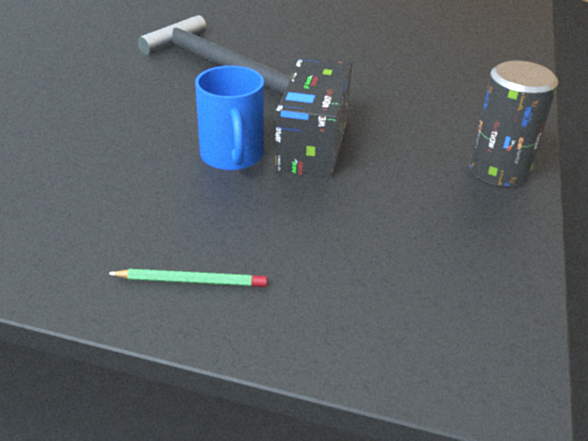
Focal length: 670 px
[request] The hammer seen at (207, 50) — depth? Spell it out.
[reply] thirty-seven inches
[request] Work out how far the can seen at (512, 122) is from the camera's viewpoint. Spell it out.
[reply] twenty-seven inches
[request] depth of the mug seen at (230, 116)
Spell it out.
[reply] twenty-eight inches
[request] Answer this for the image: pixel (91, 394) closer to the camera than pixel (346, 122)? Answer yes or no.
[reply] no
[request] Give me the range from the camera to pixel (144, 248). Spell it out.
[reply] twenty-six inches
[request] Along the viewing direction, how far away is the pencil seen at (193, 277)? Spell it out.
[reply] twenty-four inches
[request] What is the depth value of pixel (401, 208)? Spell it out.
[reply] twenty-eight inches
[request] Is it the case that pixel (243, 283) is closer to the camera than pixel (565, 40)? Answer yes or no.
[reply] yes
